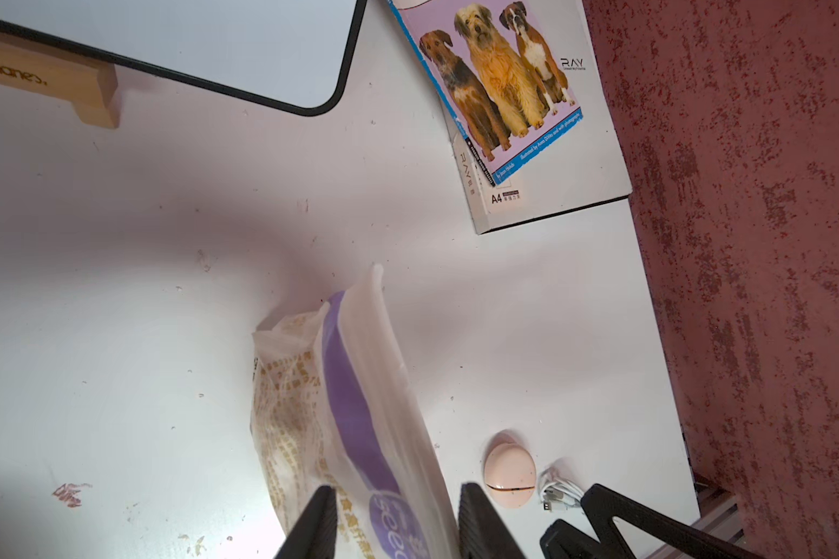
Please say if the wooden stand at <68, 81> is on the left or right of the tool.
left

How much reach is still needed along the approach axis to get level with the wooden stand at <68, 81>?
0.162 m

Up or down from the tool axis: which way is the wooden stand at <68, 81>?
up

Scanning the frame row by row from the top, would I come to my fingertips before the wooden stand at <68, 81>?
no

